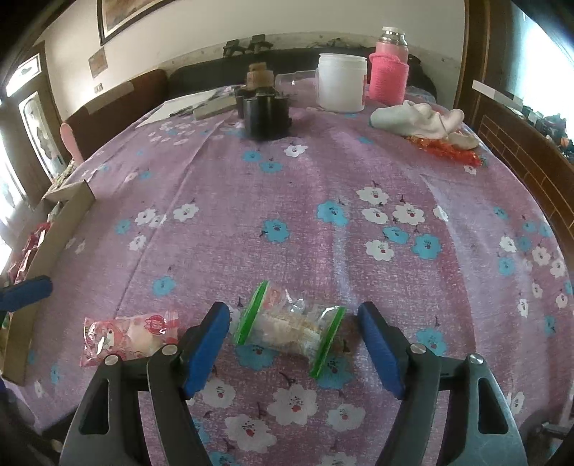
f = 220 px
**Which sits further from the lens, the point at (343,153) or the point at (264,375)?**
the point at (343,153)

**Which sits further from the lens, the point at (383,84) or the point at (358,408)?**
the point at (383,84)

**Which sits further from the lens, the point at (237,273) or the point at (296,370)?**
the point at (237,273)

